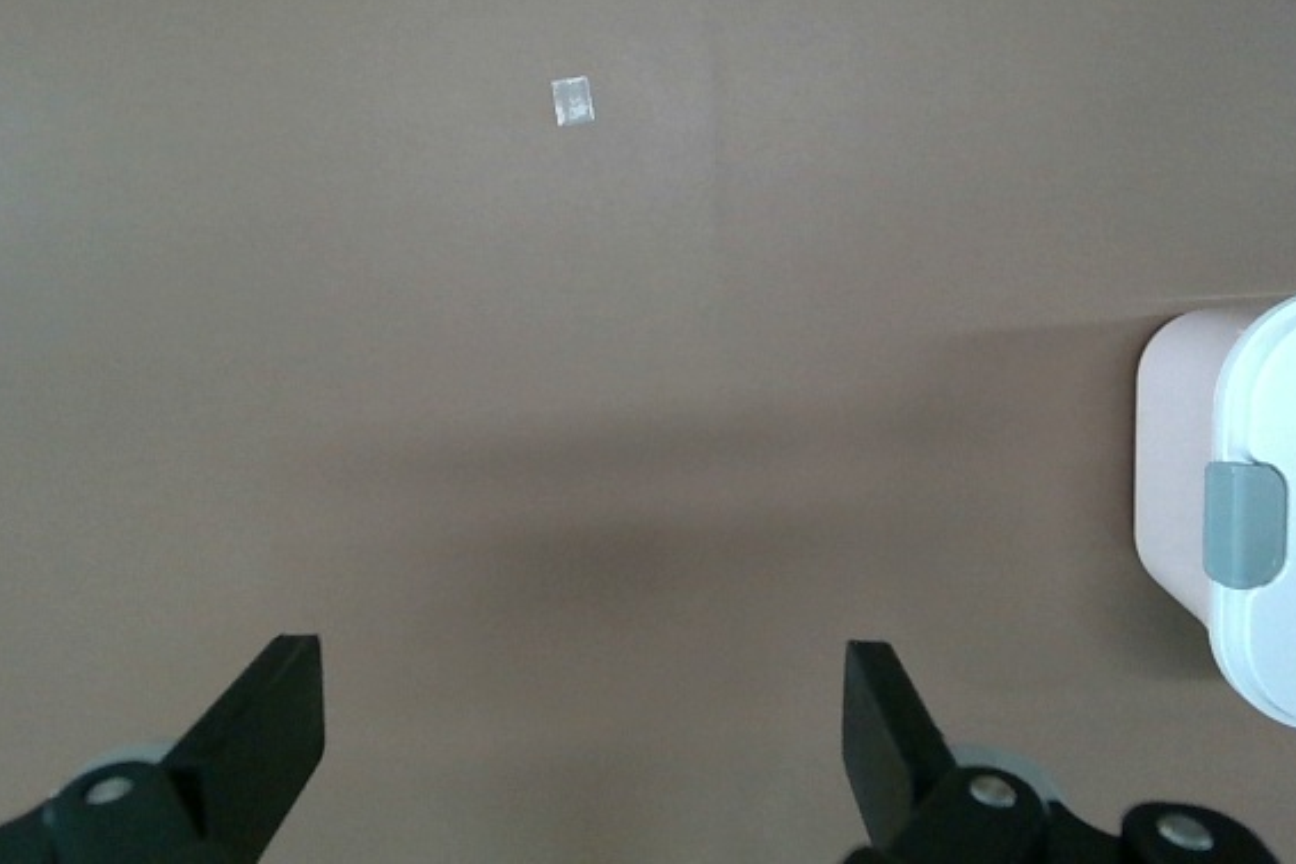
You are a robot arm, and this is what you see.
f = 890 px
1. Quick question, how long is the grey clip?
0.065 m
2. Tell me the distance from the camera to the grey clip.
0.453 m
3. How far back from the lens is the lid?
0.455 m
